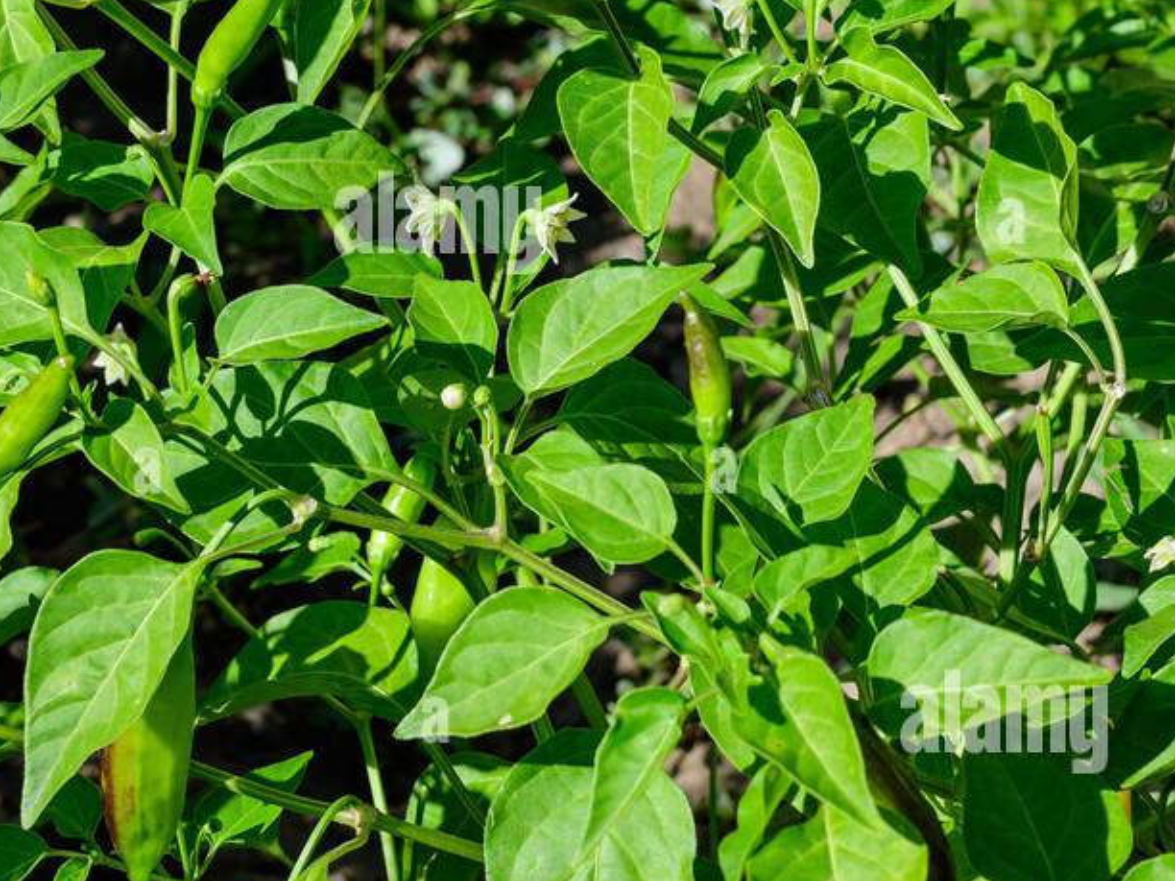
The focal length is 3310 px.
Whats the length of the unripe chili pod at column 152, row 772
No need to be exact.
It's about 0.05 m long.
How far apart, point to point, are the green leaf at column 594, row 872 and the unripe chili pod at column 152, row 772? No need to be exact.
0.09 m or so.
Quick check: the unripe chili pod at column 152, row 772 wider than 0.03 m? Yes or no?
no
